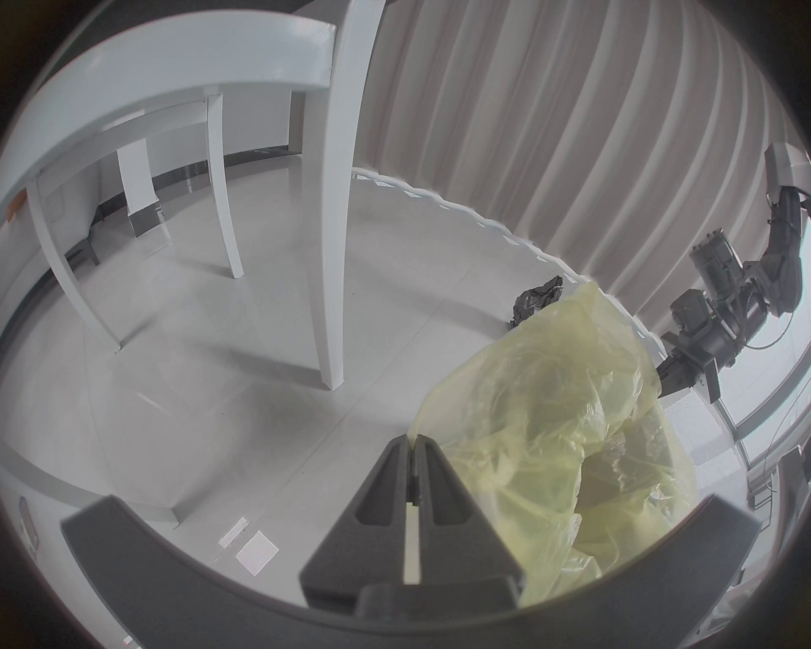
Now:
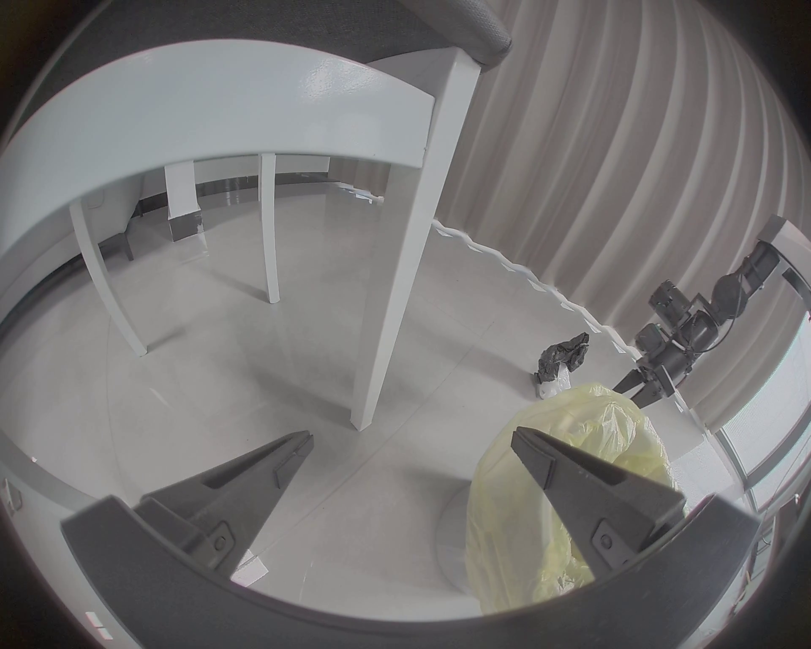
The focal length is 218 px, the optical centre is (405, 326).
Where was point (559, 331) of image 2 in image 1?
[533, 279]
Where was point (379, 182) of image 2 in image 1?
hidden
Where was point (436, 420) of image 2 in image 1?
[410, 373]
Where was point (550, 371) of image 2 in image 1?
[525, 317]
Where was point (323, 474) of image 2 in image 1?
[299, 438]
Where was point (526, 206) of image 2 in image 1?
[495, 160]
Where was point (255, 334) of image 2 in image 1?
[222, 310]
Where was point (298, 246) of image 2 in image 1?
[261, 220]
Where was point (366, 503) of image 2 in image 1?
[345, 462]
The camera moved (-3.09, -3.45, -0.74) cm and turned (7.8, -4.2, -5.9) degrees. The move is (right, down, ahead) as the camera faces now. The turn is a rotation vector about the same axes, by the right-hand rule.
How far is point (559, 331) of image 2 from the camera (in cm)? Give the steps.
Match in image 1: (533, 279)
Lens distortion: too large to triangulate
Depth by eye ≈ 75.5 cm
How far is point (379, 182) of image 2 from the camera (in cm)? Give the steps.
Match in image 1: hidden, so can't triangulate
Depth by eye ≈ 141.4 cm
